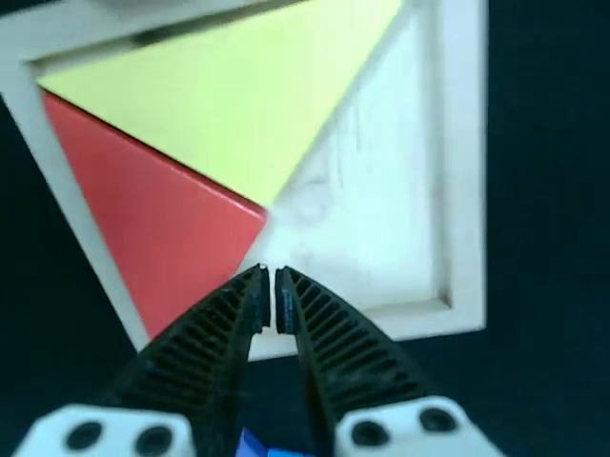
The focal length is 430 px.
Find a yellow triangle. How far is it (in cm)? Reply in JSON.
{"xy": [233, 99], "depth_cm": 11.8}
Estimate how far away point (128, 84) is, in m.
0.12
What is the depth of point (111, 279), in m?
0.14
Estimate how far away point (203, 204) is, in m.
0.13
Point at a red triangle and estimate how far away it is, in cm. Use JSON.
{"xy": [178, 232], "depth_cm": 13.5}
